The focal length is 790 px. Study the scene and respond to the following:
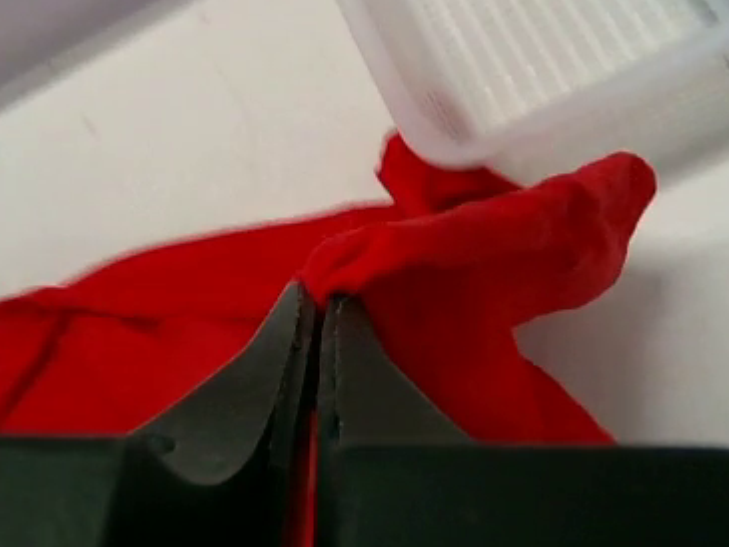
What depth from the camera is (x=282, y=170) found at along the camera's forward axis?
1.902 feet

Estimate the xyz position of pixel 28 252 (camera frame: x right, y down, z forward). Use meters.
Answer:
(-0.273, -0.017, 0.633)

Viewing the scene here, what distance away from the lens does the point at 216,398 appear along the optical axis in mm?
92

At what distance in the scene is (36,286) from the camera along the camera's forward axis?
0.620 m

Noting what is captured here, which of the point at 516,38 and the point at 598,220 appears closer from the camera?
the point at 598,220

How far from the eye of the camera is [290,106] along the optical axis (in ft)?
1.949

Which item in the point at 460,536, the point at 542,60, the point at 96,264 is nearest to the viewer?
the point at 460,536

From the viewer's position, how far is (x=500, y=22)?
555 mm

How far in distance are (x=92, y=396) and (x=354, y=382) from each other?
0.517 metres

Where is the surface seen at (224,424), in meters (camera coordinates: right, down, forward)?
(-0.015, 0.016, 0.083)

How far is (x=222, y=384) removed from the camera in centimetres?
9.6

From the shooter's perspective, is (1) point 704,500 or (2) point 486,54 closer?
(1) point 704,500

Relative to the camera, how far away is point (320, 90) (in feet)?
1.935

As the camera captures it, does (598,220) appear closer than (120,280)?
Yes

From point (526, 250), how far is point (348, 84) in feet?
1.353

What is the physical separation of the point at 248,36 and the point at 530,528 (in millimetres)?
638

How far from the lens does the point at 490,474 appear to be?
3.4 cm

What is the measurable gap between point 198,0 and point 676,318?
461 mm

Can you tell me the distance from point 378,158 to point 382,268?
41.5cm

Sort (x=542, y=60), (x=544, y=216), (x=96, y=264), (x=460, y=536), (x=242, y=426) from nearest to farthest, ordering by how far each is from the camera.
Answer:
1. (x=460, y=536)
2. (x=242, y=426)
3. (x=544, y=216)
4. (x=542, y=60)
5. (x=96, y=264)

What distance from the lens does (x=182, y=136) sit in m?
0.619

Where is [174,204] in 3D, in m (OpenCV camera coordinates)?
(-0.147, -0.054, 0.601)

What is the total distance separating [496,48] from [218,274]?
25.6cm
